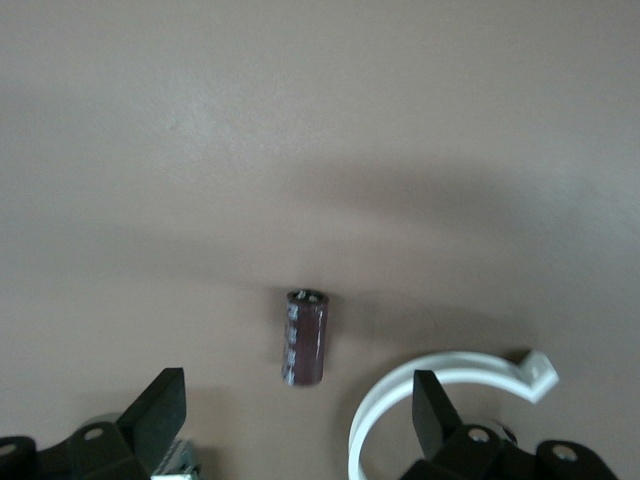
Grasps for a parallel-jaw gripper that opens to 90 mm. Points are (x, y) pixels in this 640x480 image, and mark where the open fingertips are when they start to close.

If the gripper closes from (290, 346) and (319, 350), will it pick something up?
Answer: No

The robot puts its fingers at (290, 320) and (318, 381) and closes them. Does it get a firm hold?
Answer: No

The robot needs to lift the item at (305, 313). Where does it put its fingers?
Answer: [[273, 329], [340, 335]]

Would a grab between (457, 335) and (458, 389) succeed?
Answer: Yes

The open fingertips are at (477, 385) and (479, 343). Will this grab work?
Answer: Yes

